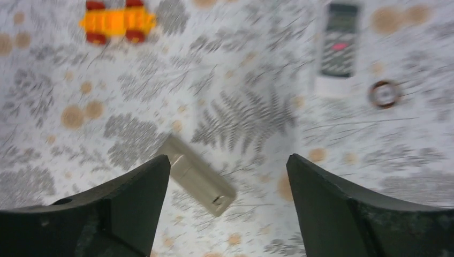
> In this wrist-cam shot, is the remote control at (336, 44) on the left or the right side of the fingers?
Should be right.
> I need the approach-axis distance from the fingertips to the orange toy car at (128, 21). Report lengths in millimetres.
260 mm in the pointing direction.
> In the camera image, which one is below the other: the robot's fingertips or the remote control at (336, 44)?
The robot's fingertips appear below the remote control at (336, 44) in the camera image.
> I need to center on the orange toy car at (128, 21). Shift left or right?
left
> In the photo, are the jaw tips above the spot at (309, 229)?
Yes.
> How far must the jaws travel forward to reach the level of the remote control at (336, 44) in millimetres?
Around 208 mm forward.
